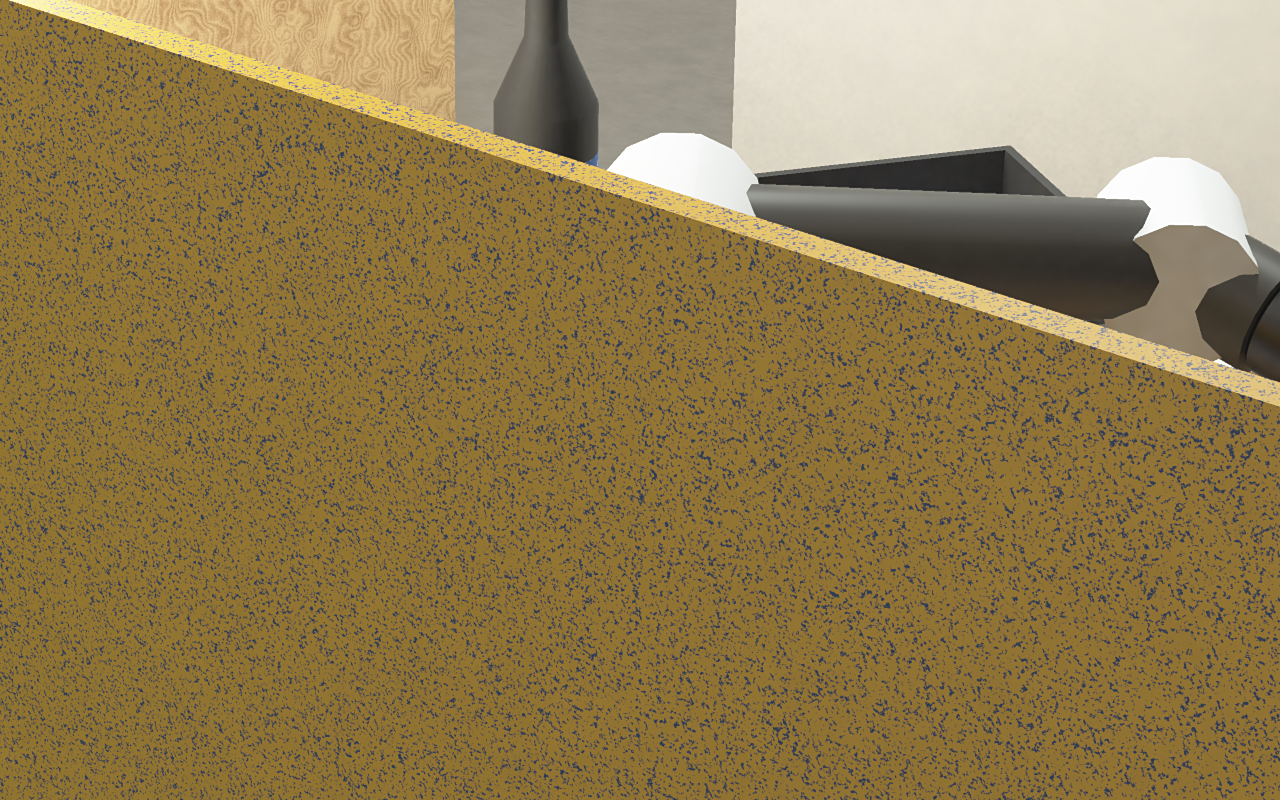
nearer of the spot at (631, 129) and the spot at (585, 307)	The spot at (585, 307)
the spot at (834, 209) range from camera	178 cm
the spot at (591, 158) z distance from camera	238 cm
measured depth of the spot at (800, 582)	155 cm
